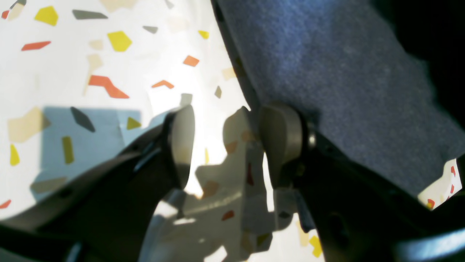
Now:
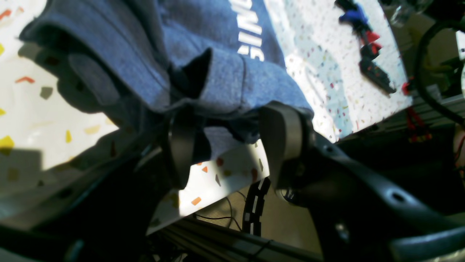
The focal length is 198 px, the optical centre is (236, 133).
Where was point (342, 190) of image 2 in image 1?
on the gripper
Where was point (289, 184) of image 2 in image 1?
on the gripper
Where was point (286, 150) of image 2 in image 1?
on the gripper
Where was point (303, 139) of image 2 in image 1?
on the gripper
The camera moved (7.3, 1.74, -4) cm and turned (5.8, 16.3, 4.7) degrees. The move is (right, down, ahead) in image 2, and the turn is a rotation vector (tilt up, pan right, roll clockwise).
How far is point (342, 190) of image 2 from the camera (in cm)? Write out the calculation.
Same point in image 1: it moves with the camera, so can't triangulate
Depth by eye ≈ 6.8 cm
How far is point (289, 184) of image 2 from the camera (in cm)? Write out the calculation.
Same point in image 1: it moves with the camera, so can't triangulate
Depth by eye ≈ 9.0 cm
